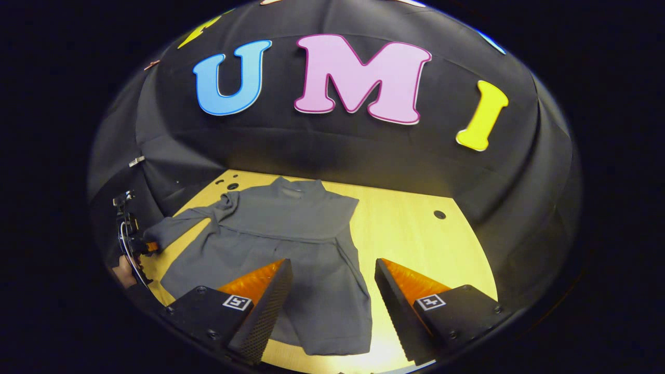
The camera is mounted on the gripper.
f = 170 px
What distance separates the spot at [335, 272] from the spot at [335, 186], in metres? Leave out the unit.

0.404

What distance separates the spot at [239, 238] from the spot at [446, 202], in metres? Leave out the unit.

0.800

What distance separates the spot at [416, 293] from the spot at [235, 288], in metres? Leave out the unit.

0.120

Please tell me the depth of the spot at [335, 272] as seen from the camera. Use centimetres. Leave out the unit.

34.1

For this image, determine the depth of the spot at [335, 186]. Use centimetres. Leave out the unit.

67.1

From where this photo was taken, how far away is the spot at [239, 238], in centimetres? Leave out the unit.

39.6

